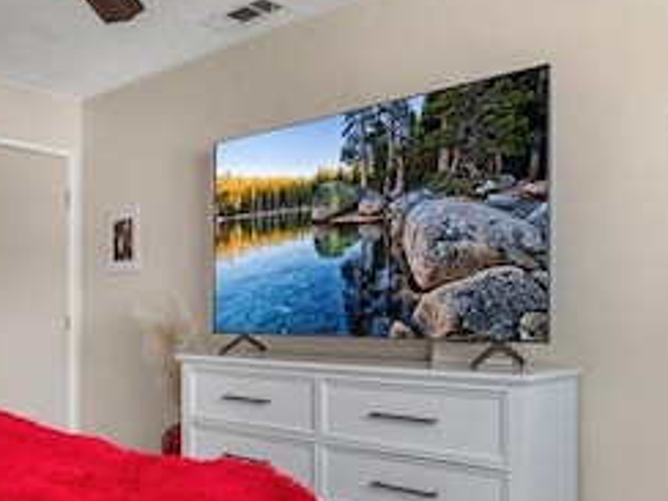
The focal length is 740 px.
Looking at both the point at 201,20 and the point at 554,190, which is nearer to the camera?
the point at 554,190

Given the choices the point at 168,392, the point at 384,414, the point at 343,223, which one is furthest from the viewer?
the point at 168,392

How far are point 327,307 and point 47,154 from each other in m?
2.14

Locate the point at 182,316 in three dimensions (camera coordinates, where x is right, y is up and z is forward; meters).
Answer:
(-0.78, -0.34, 3.61)

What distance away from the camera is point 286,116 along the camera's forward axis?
341cm

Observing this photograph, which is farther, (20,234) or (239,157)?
(20,234)

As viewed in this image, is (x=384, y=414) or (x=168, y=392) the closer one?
(x=384, y=414)

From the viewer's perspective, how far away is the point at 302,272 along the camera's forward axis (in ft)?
10.1

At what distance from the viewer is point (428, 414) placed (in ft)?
7.48

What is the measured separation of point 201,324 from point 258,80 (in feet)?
3.93

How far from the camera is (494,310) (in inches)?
100

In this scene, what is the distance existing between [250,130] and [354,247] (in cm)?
94

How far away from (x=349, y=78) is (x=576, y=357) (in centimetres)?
146

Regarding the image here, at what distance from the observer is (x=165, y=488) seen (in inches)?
54.4

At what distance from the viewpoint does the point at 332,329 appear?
297cm

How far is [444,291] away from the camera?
8.75 feet

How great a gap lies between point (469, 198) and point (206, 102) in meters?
1.64

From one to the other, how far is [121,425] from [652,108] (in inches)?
116

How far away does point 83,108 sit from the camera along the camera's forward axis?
4.32m

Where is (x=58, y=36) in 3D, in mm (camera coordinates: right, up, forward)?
(-1303, 988, 3394)

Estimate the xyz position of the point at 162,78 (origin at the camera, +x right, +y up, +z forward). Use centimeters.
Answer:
(-94, 90, 393)

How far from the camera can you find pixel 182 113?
381cm

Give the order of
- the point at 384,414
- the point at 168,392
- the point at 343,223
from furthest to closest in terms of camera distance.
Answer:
1. the point at 168,392
2. the point at 343,223
3. the point at 384,414
